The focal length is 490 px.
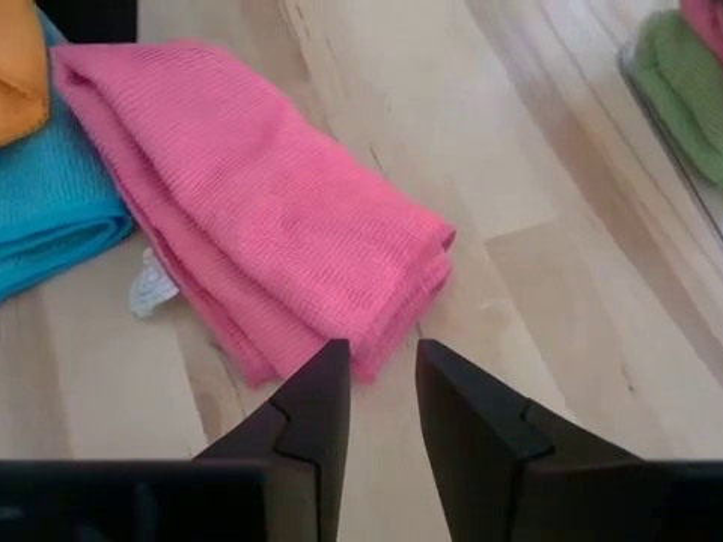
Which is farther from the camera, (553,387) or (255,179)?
(553,387)

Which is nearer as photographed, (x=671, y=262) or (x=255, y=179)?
(x=255, y=179)

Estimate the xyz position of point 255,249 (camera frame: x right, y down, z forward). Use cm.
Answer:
(-3.7, -0.8, 17.0)

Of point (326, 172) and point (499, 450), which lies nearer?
point (499, 450)

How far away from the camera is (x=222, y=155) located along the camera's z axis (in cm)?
17.9

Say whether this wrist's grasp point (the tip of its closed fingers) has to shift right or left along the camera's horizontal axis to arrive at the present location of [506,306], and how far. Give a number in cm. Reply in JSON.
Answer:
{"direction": "right", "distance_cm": 5.7}

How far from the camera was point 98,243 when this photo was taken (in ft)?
0.593

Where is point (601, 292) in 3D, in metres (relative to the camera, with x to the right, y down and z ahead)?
(0.112, 0.010, 0.232)

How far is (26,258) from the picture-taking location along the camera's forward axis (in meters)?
0.170

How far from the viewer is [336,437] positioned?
0.246ft

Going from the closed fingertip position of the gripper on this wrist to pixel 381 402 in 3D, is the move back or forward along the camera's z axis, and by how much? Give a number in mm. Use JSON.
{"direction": "forward", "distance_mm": 79}

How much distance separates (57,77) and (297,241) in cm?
10.9

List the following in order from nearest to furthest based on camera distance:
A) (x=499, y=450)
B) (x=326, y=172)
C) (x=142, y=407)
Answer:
1. (x=499, y=450)
2. (x=142, y=407)
3. (x=326, y=172)

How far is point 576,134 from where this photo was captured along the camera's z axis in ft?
0.885

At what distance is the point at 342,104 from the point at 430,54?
0.065m

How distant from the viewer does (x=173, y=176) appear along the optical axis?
0.560 feet

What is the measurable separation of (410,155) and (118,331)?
0.151 metres

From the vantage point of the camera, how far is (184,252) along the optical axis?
175mm

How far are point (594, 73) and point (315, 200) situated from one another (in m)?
0.212

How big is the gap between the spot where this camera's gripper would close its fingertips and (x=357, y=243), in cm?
7.6

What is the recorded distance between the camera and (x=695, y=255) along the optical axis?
25.4 centimetres

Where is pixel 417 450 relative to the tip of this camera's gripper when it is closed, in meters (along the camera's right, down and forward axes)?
(0.015, 0.049, 0.075)

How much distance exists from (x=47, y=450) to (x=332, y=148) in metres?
0.147

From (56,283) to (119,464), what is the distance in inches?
6.76

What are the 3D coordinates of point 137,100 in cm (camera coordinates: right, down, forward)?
(-8.1, -6.2, 17.3)

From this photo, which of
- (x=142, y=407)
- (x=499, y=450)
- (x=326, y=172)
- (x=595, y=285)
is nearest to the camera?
(x=499, y=450)

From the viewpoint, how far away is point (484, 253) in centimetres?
22.6
